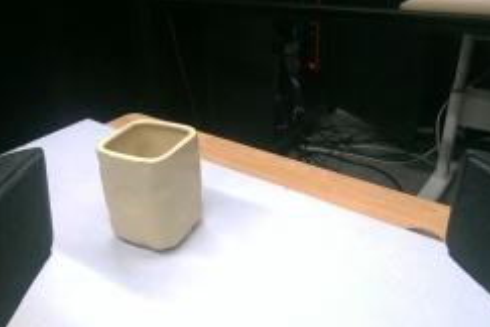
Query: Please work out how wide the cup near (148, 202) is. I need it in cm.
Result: 9.6 cm
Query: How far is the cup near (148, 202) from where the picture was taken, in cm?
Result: 40.8 cm
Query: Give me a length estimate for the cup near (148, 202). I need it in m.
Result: 0.134 m
